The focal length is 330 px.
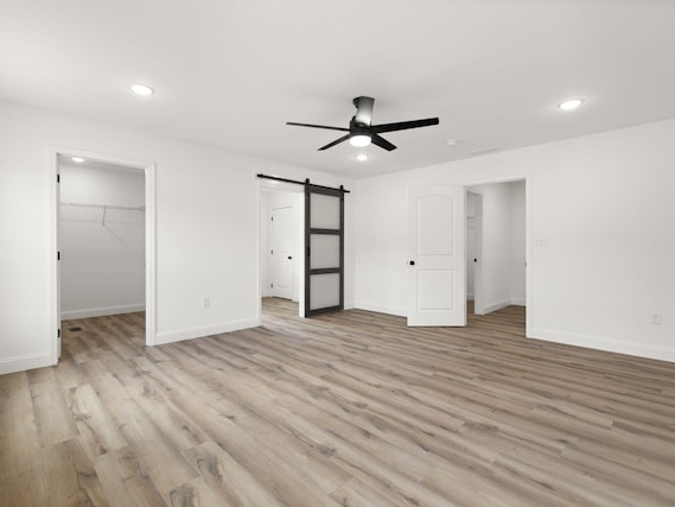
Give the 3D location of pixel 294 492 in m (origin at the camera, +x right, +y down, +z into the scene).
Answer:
(-0.21, 1.18, 1.63)

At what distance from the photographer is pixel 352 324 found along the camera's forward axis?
518 centimetres

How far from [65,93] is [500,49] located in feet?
11.9

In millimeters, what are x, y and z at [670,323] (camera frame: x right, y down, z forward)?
(3560, 748, 3547)

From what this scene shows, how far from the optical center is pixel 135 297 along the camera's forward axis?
20.2ft

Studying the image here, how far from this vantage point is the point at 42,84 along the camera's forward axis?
2781 millimetres

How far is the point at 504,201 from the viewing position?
6865 mm

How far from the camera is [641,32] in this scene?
6.90 ft

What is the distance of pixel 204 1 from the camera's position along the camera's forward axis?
1843mm

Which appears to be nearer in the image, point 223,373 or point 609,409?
point 609,409

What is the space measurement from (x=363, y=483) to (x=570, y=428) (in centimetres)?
152

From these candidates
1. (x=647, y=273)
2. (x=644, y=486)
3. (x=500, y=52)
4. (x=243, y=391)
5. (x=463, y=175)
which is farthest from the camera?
(x=463, y=175)

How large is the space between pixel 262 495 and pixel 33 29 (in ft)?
10.0

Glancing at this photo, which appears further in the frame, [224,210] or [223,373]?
[224,210]

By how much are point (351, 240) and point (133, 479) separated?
523cm

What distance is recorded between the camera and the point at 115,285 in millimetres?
5935

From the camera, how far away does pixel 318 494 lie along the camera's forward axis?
1607mm

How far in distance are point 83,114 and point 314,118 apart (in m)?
2.42

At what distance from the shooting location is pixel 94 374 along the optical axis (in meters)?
3.10

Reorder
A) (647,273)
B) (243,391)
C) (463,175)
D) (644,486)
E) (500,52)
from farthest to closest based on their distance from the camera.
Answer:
1. (463,175)
2. (647,273)
3. (243,391)
4. (500,52)
5. (644,486)

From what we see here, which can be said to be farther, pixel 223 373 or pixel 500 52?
pixel 223 373

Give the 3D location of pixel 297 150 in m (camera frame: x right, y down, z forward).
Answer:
(-0.57, -1.44, 4.59)

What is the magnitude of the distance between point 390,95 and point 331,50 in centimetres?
82
